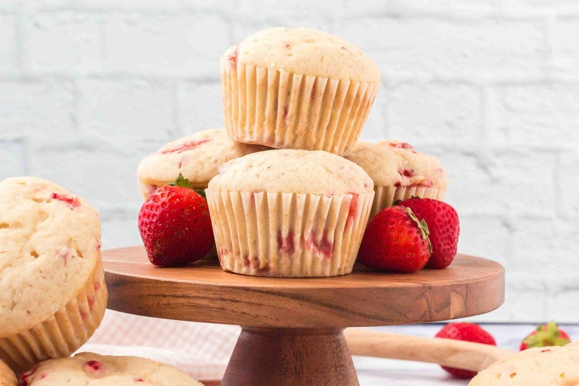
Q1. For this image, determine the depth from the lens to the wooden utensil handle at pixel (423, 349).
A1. 24.0 inches

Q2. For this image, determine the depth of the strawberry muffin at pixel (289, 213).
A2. 18.3 inches

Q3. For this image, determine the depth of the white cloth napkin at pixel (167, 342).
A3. 25.9 inches

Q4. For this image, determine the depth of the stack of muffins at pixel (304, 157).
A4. 18.7 inches

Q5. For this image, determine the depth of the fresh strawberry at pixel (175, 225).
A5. 18.9 inches

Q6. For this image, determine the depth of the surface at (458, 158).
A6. 30.6 inches

